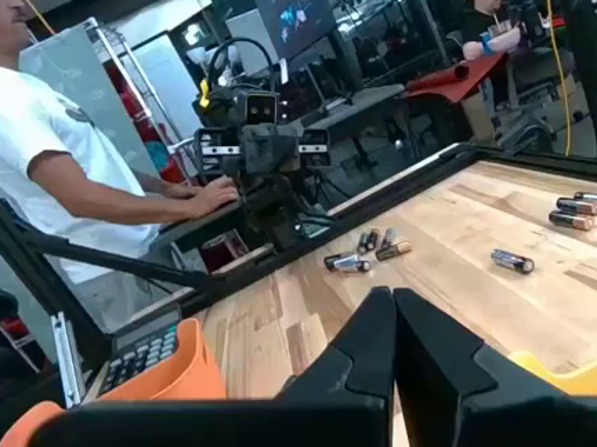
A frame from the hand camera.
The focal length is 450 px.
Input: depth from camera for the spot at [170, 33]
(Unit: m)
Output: It's about 3.343 m away.
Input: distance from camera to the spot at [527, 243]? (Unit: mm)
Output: Somewhere near 451 mm.
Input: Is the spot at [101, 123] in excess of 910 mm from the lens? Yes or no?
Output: yes
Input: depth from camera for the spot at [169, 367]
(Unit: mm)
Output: Roughly 538 mm from the viewpoint.
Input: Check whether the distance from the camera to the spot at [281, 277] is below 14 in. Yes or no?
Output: no
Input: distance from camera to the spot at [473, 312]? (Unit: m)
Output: I'd estimate 0.397 m.
